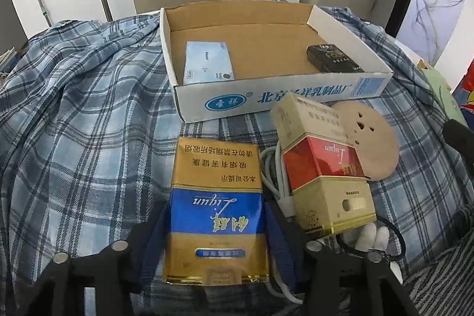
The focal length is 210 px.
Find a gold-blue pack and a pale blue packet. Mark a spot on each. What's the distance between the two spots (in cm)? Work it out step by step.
Gold-blue pack: at (216, 238), depth ≈ 10.2 cm
Pale blue packet: at (208, 60), depth ≈ 17.7 cm
Gap in the image plane ≈ 12.4 cm
Depth gap = 17.7 − 10.2 = 7.5 cm
Total distance = √(gap in the image plane² + depth gap²) = √(12.4² + 7.5²) = 14.5 cm
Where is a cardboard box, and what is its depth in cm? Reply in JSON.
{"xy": [268, 36], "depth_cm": 25.6}
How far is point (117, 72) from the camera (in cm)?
19.9
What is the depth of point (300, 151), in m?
0.110
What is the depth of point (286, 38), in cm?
25.6
